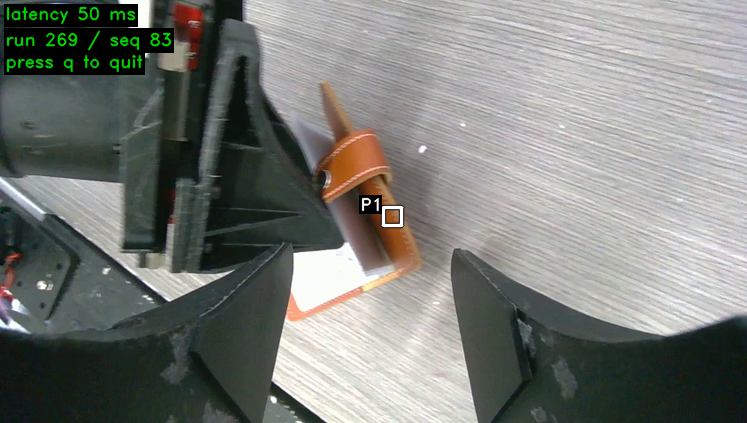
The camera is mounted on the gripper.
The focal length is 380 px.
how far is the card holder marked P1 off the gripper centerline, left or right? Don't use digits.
right one centimetre
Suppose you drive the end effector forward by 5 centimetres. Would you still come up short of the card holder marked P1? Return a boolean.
false
